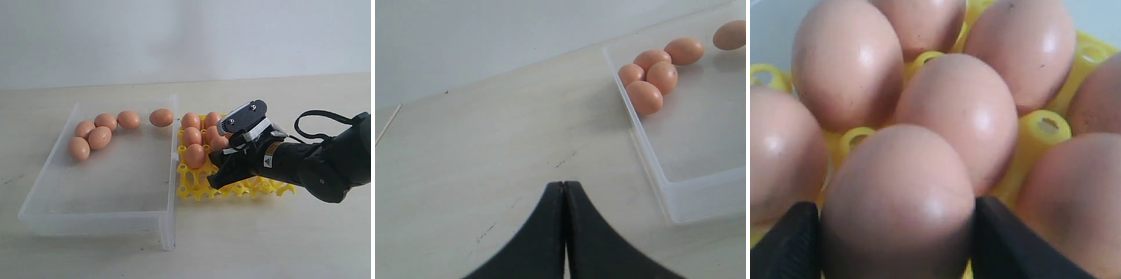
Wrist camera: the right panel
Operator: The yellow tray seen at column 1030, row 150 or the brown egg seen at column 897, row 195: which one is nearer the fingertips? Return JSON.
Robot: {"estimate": "brown egg"}
